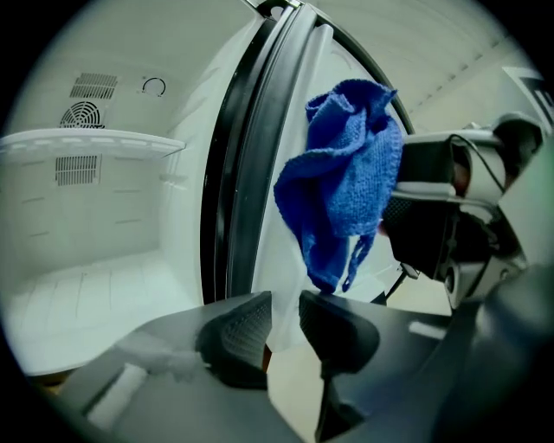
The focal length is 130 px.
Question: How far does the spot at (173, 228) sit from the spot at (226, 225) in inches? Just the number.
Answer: 4.3

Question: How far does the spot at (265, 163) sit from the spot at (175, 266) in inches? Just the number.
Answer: 8.3

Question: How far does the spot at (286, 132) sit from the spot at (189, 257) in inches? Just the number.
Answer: 6.3

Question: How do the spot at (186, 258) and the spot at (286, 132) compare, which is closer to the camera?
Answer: spot at (286, 132)

